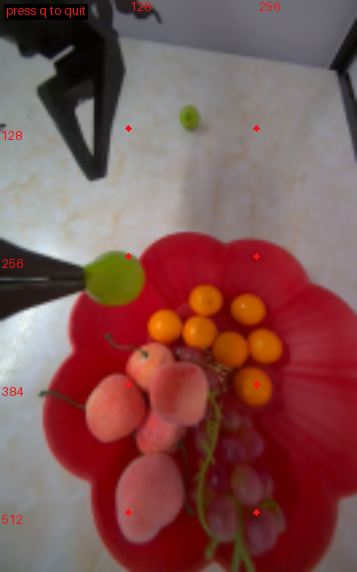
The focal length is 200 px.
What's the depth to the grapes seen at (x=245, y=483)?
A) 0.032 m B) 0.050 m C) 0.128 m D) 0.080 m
C)

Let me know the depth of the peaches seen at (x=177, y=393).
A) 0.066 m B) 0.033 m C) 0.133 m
C)

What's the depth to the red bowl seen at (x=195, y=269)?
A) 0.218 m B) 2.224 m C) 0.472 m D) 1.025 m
A)

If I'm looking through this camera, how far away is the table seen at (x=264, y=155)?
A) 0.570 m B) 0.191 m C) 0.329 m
C)

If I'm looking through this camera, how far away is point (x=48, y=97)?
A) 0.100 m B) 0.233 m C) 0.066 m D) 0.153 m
D)

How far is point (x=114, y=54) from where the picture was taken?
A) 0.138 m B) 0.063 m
A)

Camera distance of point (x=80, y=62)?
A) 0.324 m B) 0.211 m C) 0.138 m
C)

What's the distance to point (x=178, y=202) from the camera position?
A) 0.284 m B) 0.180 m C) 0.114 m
A)

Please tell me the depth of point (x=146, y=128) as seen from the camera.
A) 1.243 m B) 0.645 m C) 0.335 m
C)

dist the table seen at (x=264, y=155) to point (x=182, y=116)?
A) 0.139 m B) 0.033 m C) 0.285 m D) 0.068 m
A)

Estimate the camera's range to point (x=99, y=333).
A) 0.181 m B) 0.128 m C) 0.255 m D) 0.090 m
A)

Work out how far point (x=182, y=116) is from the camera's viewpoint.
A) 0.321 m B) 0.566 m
A)

